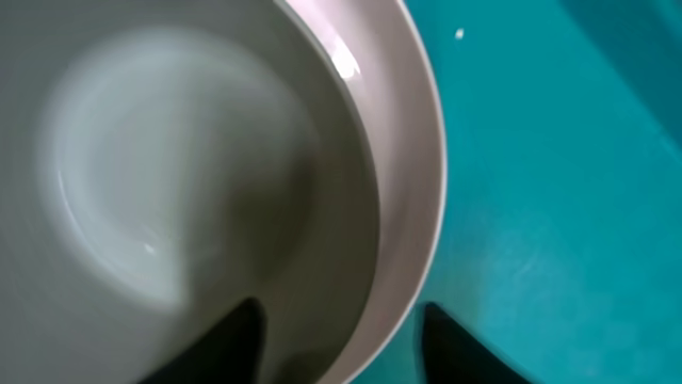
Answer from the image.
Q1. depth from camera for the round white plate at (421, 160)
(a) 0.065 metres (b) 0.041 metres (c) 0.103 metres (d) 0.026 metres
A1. c

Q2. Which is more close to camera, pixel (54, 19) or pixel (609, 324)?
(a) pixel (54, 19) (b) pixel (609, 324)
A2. a

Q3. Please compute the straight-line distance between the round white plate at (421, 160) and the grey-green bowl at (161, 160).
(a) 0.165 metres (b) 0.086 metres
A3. b

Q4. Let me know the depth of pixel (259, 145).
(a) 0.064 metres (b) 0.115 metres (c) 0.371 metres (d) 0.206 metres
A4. b

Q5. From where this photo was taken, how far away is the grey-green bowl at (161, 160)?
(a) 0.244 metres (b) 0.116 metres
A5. b

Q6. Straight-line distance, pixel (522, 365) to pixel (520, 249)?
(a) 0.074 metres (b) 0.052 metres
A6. b

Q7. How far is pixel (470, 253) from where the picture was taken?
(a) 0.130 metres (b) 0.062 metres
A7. a

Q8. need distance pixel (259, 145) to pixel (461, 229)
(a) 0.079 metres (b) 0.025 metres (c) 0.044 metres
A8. a

